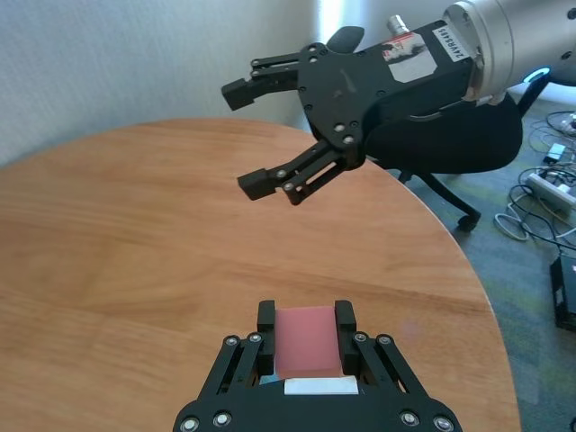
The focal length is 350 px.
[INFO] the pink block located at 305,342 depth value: 16.2 centimeters.
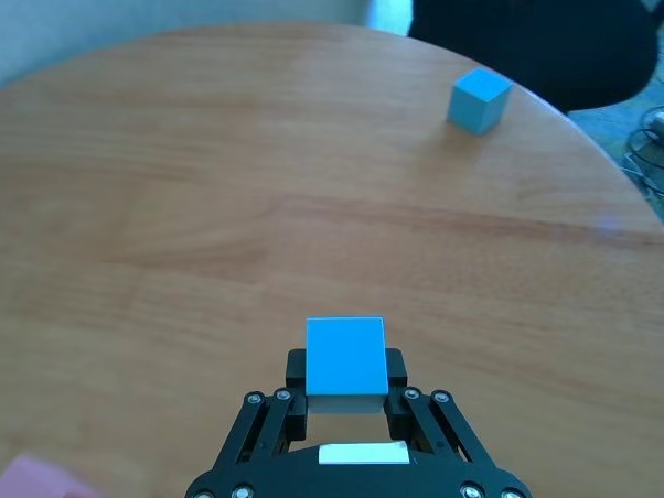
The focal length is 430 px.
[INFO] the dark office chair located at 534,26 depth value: 102.4 centimeters.
